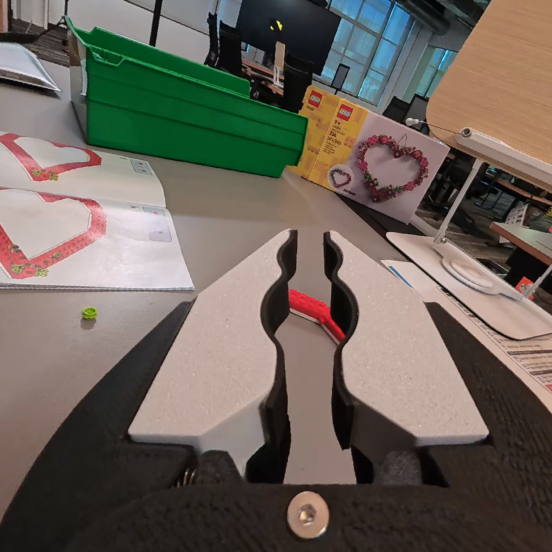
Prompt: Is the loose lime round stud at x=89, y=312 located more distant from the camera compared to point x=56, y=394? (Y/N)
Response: Y

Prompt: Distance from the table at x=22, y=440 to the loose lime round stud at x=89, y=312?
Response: Approx. 7.7 centimeters

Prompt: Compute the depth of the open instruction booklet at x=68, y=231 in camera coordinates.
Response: Approx. 28.0 centimeters

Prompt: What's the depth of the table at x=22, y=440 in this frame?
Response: Approx. 15.8 centimeters

